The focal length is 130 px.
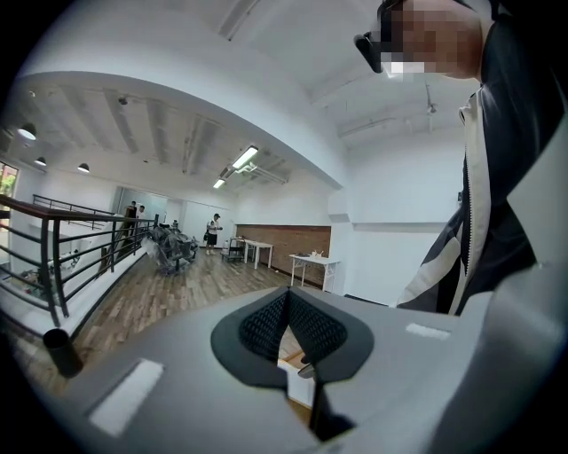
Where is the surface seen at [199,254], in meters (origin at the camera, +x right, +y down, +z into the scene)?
(-3.136, 1.178, 4.296)

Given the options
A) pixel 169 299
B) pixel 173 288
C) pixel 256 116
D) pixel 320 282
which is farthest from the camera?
pixel 320 282

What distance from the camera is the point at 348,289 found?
7.427 feet

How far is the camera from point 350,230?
2.370 metres

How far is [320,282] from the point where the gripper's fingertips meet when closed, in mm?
3075

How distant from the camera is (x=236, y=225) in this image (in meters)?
6.154

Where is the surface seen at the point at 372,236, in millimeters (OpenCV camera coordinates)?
(1549, 246, 2139)

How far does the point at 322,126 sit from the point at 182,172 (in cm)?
584.8

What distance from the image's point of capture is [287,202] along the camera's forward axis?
3.911 m

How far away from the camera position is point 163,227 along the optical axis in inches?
135.26

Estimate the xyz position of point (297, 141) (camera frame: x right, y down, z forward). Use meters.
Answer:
(0.155, -1.039, 1.548)

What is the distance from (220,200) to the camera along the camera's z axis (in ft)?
18.510

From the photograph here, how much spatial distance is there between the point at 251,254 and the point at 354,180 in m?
4.270

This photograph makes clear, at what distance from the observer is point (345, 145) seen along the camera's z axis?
248.8cm

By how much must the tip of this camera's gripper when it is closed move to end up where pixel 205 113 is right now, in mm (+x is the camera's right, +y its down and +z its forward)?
(-767, -1095, 828)

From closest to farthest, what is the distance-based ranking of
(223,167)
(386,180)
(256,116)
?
(256,116)
(386,180)
(223,167)

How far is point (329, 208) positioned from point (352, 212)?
44.7cm

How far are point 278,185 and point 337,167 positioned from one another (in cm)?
244.2

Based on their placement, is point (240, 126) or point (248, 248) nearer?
point (240, 126)

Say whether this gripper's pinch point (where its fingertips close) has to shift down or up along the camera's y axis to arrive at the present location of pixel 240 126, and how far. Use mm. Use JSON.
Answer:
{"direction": "up", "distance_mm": 1042}

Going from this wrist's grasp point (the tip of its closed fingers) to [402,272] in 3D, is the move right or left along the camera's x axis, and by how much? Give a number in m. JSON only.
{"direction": "right", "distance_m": 1.868}

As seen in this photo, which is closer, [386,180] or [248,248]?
[386,180]

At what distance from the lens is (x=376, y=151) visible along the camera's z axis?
2.080m

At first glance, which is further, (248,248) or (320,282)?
(248,248)

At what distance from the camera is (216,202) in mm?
5561

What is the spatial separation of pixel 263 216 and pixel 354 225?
314.7cm

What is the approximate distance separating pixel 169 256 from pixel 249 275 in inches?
87.72
